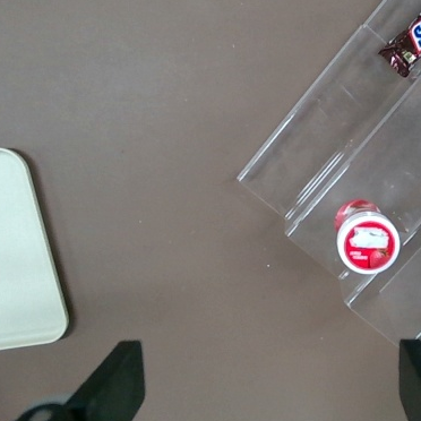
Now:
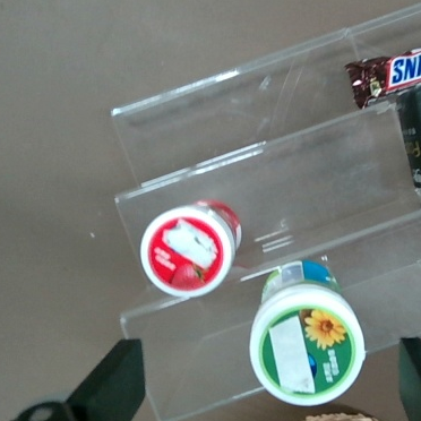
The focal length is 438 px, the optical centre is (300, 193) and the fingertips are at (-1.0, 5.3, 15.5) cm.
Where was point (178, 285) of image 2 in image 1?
[375, 266]
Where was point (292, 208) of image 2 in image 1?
[403, 176]
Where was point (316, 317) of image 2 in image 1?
out of view
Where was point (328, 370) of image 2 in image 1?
out of view
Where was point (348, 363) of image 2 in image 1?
out of view
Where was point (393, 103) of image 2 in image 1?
out of view
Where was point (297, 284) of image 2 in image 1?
out of view
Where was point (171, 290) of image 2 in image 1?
[372, 271]
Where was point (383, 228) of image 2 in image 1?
out of view
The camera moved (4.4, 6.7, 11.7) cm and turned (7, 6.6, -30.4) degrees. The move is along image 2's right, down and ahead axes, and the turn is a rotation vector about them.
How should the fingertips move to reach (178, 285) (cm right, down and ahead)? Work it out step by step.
In image 1: (375, 266)
Lens distortion: small
Without the rotation = (375, 266) rotated by (-7, -6.6, 30.4) degrees = (265, 335)
Disparity in x = 265 - 178 = 87 px
Pixels from centre = 265 - 300 = -35 px
Depth = (focal length · move right - pixels from centre · move ahead) / disparity = (438 · 4.4 - (-35) · 11.7) / 87 = (1927.2 - (-409.5)) / 87 = 2336.7 / 87 = 26.9 cm
Right of the camera = (x - centre x) · depth / focal length = (178 - 300) · 26.9 / 438 = -7.5 cm
Down from the camera = (y - centre y) · depth / focal length = (285 - 193) · 26.9 / 438 = 5.7 cm
From the fingertips = (right, down, depth) - fingertips = (-7.5, 5.7, 26.9) - (-1.0, 5.3, 15.5) = (-6.5, 0.4, 11.4) cm
Would closing now pinch that exact spot? no
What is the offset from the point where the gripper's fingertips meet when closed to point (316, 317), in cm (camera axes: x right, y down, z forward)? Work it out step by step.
In image 1: out of view, so can't triangulate
Depth ≈ 20.1 cm
Right of the camera = (x - centre x) · depth / focal length = (316 - 300) · 20.1 / 438 = 0.7 cm
Down from the camera = (y - centre y) · depth / focal length = (317 - 193) · 20.1 / 438 = 5.7 cm
From the fingertips = (right, down, depth) - fingertips = (0.7, 5.7, 20.1) - (-1.0, 5.3, 15.5) = (1.7, 0.4, 4.6) cm
Would closing now pinch that exact spot? no
